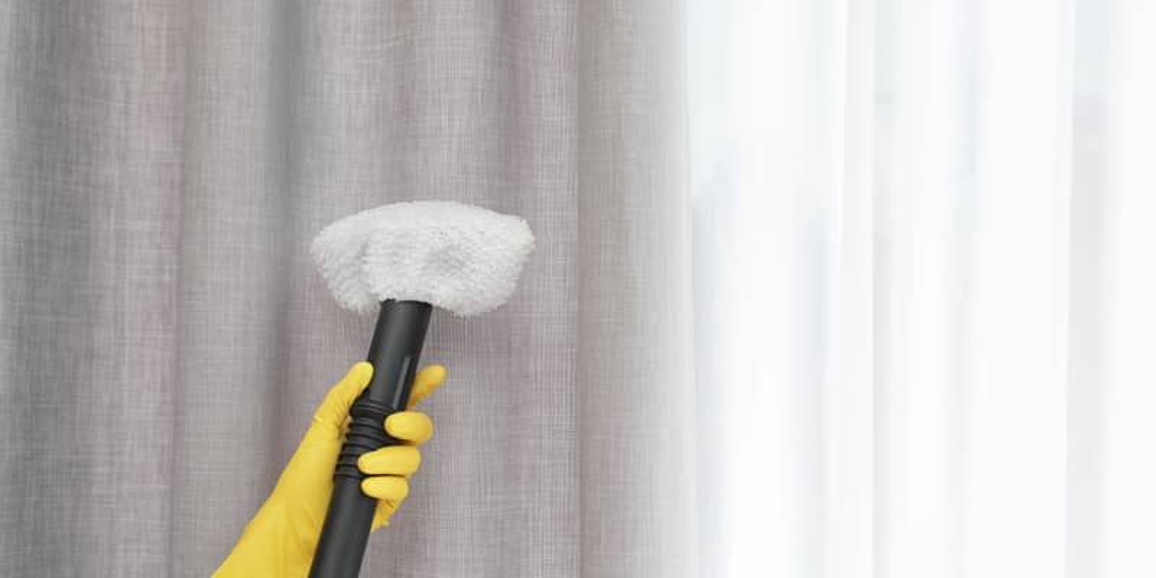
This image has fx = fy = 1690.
The distance from the camera to the ribbed grip at x=363, y=435 comes out to 1.17 m.
Point x=689, y=198 sits 1.36 m from the camera.
The range from the camera to the white microfiber pad at x=424, y=256 is 1.18 m.
Point x=259, y=140 has a depth from the camera of 1.35 m.
